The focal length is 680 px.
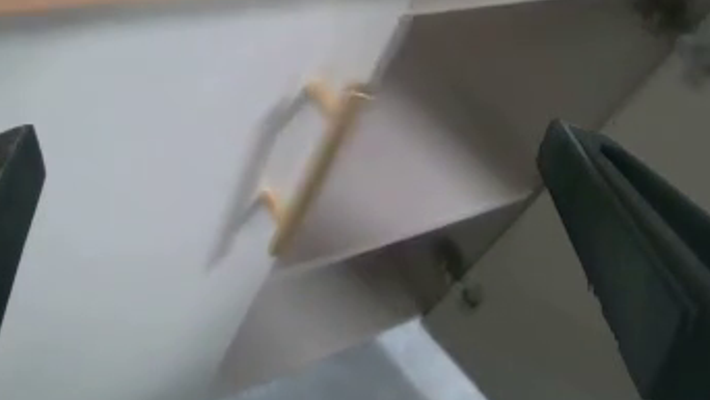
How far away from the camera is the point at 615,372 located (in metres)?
0.79

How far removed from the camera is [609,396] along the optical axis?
80.2 cm

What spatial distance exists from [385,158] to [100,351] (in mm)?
367

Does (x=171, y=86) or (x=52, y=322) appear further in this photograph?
(x=52, y=322)

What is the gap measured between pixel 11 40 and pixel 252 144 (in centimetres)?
15.3

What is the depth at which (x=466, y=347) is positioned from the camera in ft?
3.06

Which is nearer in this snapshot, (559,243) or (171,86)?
(171,86)

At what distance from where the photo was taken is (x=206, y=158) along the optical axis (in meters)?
0.32

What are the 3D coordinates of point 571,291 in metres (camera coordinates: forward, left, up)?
(0.788, -0.232, -0.099)

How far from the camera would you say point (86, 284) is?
0.36 m

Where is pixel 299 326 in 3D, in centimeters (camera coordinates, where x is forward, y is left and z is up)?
(87.8, 7.4, -16.3)

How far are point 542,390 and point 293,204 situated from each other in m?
0.58

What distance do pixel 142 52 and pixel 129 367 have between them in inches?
14.40

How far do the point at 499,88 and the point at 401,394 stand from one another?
47.5 cm

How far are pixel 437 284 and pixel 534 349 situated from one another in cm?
14.9

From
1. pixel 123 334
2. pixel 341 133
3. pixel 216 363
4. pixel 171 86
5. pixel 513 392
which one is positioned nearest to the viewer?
pixel 171 86

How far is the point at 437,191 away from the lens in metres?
0.72

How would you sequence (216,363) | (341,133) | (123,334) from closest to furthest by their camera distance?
(341,133) < (123,334) < (216,363)

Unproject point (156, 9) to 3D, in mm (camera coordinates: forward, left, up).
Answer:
(219, 67, 65)

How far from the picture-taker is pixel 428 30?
2.804ft

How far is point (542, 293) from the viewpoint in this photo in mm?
816

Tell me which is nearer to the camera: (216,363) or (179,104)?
(179,104)

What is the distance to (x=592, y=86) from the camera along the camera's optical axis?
0.70 metres
